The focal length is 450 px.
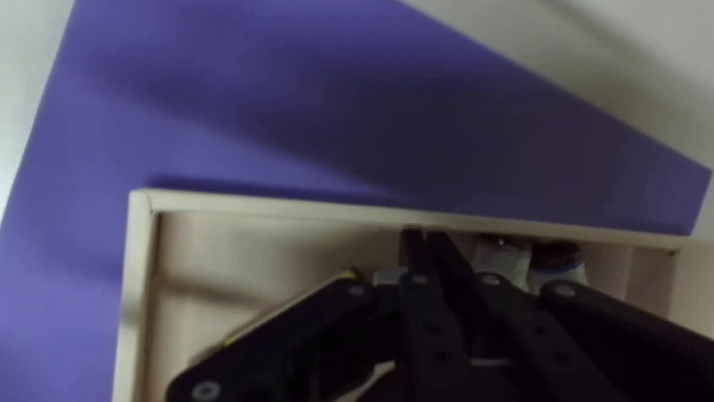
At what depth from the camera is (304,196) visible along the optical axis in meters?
0.190

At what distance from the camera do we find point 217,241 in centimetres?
17.8

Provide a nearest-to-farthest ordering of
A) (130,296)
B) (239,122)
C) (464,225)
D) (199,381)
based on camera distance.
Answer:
(199,381) < (130,296) < (239,122) < (464,225)

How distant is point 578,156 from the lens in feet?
0.781

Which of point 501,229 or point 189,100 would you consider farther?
point 501,229

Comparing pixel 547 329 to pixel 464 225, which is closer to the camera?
pixel 547 329

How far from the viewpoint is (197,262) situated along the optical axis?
17.6 centimetres

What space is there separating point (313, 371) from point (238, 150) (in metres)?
0.104

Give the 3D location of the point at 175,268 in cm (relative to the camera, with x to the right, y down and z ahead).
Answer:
(-7.0, 2.6, 17.3)

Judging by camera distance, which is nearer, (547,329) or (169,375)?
(547,329)

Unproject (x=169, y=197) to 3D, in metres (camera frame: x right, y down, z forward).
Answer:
(-0.067, -0.001, 0.161)

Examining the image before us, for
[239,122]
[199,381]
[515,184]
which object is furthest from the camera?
[515,184]

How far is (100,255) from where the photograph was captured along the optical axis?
165mm

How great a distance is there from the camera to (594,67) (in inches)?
9.33

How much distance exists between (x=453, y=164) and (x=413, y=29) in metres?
0.063

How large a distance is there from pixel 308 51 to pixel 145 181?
8.2 cm

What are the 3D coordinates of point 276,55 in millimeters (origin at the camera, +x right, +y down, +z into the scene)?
(-32, -58, 182)

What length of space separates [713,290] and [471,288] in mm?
198

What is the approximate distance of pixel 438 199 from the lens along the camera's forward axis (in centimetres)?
21.2

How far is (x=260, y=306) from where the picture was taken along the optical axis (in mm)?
186

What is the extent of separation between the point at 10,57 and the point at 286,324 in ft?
0.446

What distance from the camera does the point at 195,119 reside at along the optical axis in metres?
0.173

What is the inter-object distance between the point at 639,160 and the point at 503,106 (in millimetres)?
93
